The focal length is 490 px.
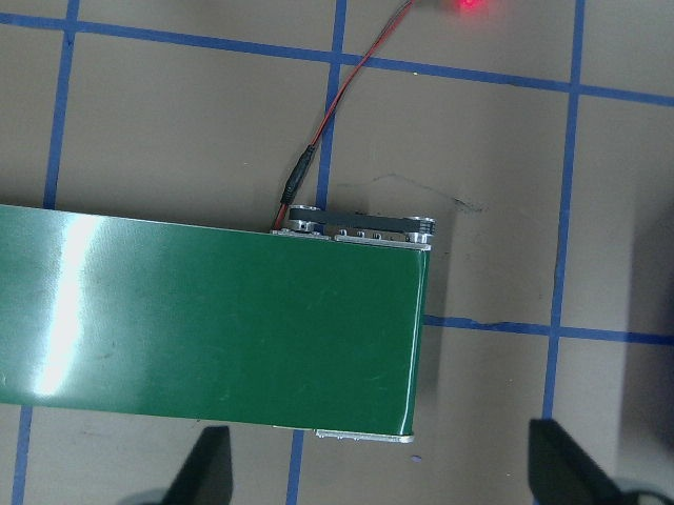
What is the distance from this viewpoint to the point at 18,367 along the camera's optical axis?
375 millimetres

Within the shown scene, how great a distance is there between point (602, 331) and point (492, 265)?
0.13m

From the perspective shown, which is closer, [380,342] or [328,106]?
[380,342]

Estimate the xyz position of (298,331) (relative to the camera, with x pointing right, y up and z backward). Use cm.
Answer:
(-3.4, -6.4, -38.7)

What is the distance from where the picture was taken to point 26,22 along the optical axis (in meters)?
0.43

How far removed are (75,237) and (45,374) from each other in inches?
4.28

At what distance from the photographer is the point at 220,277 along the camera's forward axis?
1.258ft

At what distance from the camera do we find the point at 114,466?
435mm

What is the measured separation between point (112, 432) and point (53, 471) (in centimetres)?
6.1

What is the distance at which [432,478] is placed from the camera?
45.9 centimetres

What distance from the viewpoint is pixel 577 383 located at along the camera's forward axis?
47.2 cm

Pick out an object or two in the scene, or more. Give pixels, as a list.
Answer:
- red-black wire [303,165]

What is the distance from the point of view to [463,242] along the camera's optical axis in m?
0.47

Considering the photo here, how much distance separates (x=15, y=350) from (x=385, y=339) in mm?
288

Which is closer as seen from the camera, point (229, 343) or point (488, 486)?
point (229, 343)

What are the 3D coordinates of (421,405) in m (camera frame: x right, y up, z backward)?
(0.076, -0.145, -0.459)

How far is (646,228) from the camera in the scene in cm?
48.0

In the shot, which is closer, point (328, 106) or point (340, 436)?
point (340, 436)
